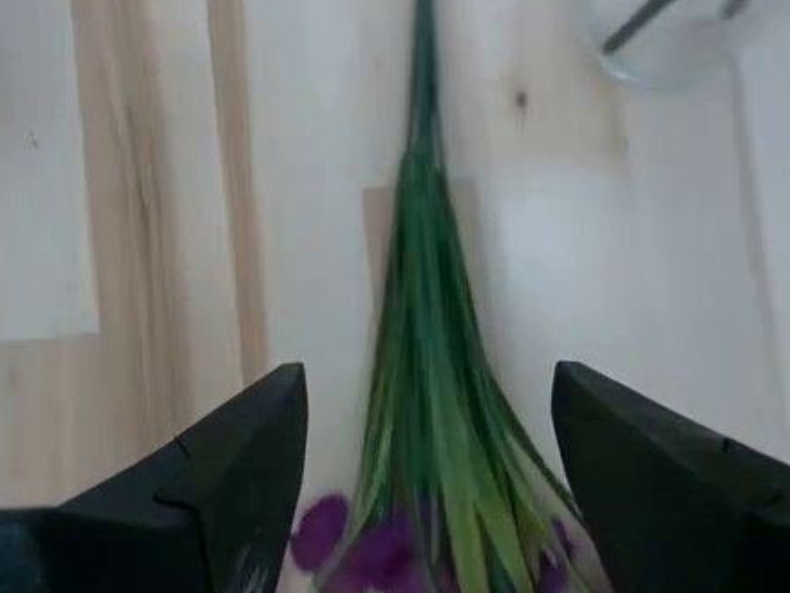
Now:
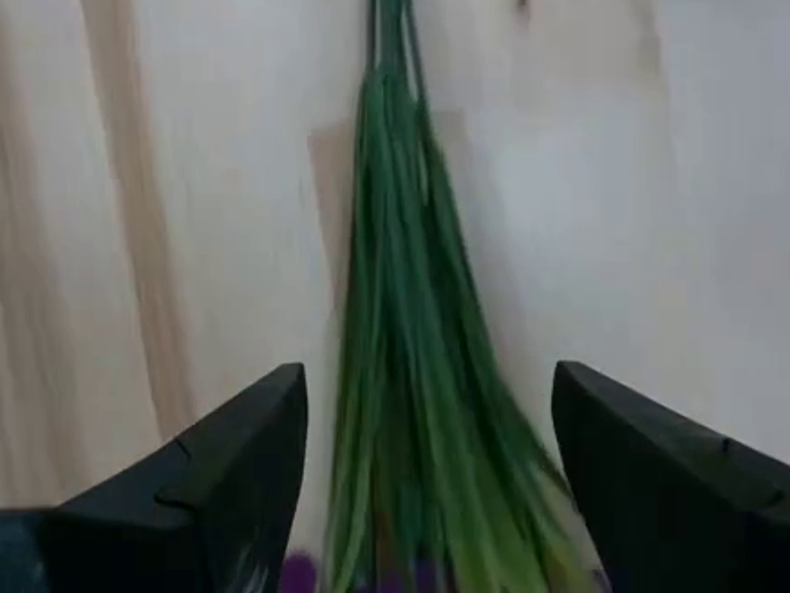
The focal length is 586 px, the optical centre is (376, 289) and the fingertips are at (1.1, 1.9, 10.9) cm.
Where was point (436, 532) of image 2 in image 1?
[433, 474]
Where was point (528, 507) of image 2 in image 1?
[502, 461]
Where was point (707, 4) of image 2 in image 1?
[665, 108]
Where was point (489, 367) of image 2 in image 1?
[479, 359]
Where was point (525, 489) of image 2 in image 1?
[500, 447]
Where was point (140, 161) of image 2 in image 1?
[246, 211]
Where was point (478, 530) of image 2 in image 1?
[463, 475]
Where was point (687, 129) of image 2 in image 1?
[647, 197]
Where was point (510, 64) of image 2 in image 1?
[512, 144]
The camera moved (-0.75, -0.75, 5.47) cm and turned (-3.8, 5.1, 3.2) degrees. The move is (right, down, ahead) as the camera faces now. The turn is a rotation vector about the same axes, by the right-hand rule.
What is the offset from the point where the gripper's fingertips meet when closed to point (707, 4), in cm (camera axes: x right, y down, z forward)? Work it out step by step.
Same point in image 1: (665, 108)
Lens distortion: small
Corrected for the turn = (665, 108) rotated by (3.8, -5.1, -3.2) degrees = (597, 58)
Disparity in x = 597 - 707 = -110 px
Pixels from centre = 597 - 376 = 221 px
Depth = (focal length · move right - pixels from centre · move ahead) / disparity = (586 · (-0.75) - 221 · 5.47) / (-110) = (-439.5 - 1208.87) / (-110) = -1648.37 / (-110) = 15.0 cm
Right of the camera ≈ 8.6 cm
Down from the camera ≈ -7.4 cm
From the fingertips = (right, down, depth) - fingertips = (8.6, -7.4, 15.0) - (1.1, 1.9, 10.9) = (7.5, -9.3, 4.1) cm
If I closed now, would that point be between the fingertips? no
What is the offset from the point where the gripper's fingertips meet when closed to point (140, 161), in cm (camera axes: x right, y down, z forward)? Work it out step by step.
Same point in image 1: (246, 211)
Lens distortion: small
Corrected for the turn = (246, 211) rotated by (3.8, -5.1, -3.2) degrees = (183, 178)
Disparity in x = 183 - 140 = 43 px
Pixels from centre = 183 - 376 = -193 px
Depth = (focal length · move right - pixels from centre · move ahead) / disparity = (586 · (-0.75) - (-193) · 5.47) / 43 = (-439.5 - (-1055.71)) / 43 = 616.21 / 43 = 14.3 cm
Right of the camera = (x - centre x) · depth / focal length = (140 - 376) · 14.3 / 586 = -5.8 cm
Down from the camera = (y - centre y) · depth / focal length = (161 - 289) · 14.3 / 586 = -3.1 cm
From the fingertips = (right, down, depth) - fingertips = (-5.8, -3.1, 14.3) - (1.1, 1.9, 10.9) = (-6.9, -5.0, 3.4) cm
If I closed now, would that point be between the fingertips? no
